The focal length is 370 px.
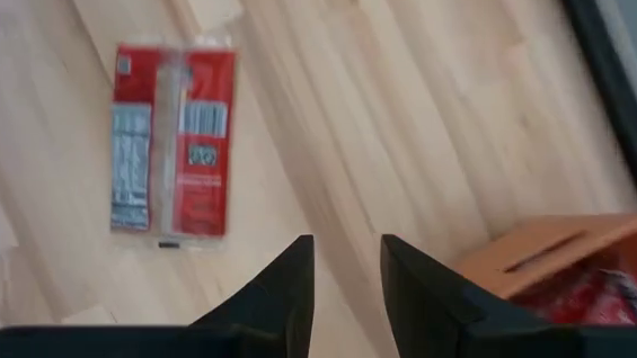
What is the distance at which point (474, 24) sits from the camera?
0.319m

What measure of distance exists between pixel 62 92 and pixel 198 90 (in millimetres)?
125

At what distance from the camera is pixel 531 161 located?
0.318m

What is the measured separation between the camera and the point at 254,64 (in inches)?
12.62

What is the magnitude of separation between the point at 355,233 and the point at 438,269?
24.0cm

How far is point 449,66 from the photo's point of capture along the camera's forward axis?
0.319 m

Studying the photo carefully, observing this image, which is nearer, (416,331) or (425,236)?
(416,331)

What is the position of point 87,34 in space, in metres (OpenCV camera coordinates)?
(-0.204, -0.128, 0.322)

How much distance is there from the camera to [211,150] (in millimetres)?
312

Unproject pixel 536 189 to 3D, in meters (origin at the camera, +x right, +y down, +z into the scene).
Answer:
(0.189, 0.009, 0.318)

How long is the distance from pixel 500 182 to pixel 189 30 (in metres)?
0.301

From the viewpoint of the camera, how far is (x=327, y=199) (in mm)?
320

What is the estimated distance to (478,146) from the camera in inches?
12.55

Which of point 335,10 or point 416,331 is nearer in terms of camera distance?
point 416,331

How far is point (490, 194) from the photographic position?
0.318 meters

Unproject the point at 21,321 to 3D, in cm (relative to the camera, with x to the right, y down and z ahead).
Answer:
(-26.7, 12.8, 32.2)

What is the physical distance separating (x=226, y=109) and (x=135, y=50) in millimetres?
95

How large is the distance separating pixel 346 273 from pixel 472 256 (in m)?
0.108

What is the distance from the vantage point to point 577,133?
1.044 feet

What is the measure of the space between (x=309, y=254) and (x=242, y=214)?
24.0cm
